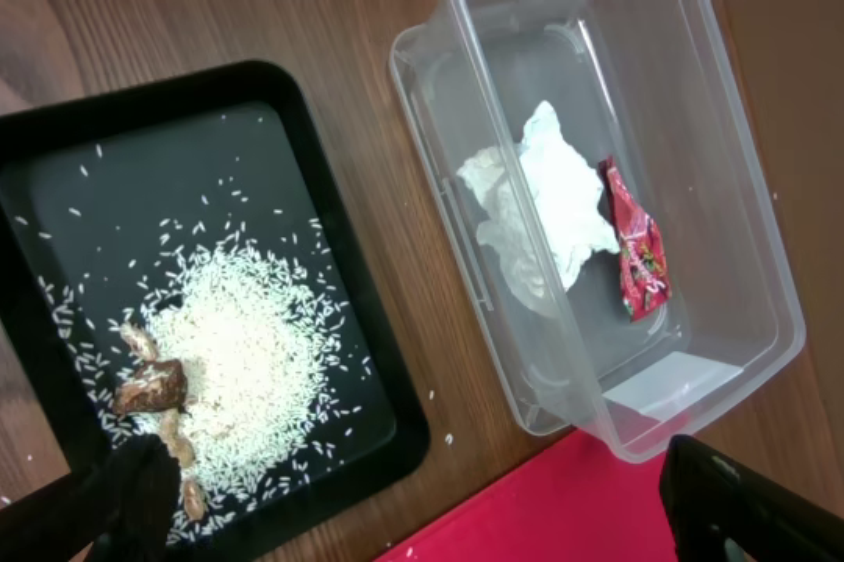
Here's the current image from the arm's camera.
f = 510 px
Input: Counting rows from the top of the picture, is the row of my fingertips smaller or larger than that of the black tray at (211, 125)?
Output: Larger.
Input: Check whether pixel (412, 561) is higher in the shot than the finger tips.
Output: No.
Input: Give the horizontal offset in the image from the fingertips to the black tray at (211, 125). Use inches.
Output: 5.2 inches left.
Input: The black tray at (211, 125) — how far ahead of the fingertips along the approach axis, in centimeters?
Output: 26.2 centimeters.
